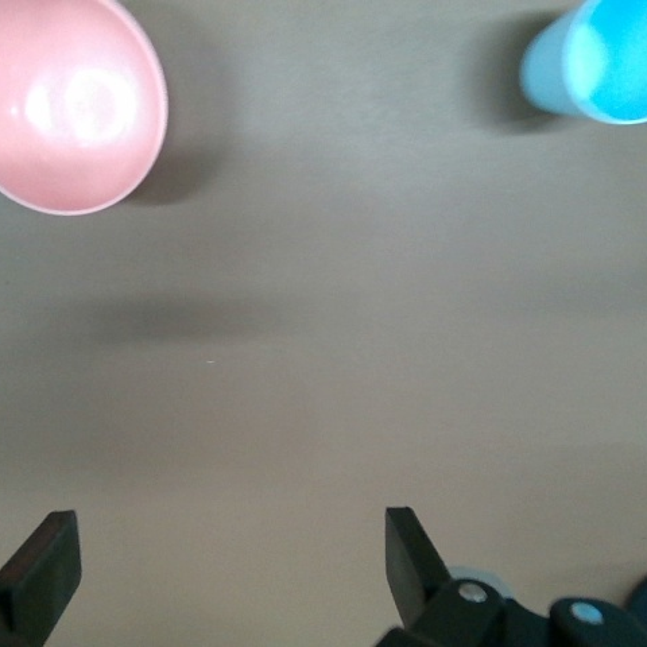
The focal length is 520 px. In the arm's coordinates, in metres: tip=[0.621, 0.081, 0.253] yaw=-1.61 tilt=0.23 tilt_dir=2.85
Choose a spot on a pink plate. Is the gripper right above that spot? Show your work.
Pink plate: at (57, 88)
Spot straight below the gripper: (270, 289)
Gap right in the picture ≈ -0.146 m
Gap up in the picture ≈ 0.148 m
Picture right, in the arm's axes = (cos(yaw), sin(yaw)) = (cos(-1.61), sin(-1.61)) = (-0.039, -0.999)
Picture up, in the arm's axes = (-sin(yaw), cos(yaw)) = (0.999, -0.039)
Move = gap right · picture right + gap up · picture up = -0.146 · (-0.039, -0.999) + 0.148 · (0.999, -0.039) = (0.154, 0.140) m
Target = tip + move = (0.621, 0.081) + (0.154, 0.140) = (0.775, 0.221) m
Length of the move = √(0.154² + 0.140²) = 0.208 m
Lined up (within 0.02 m)? 0.208 ≥ 0.02, so no
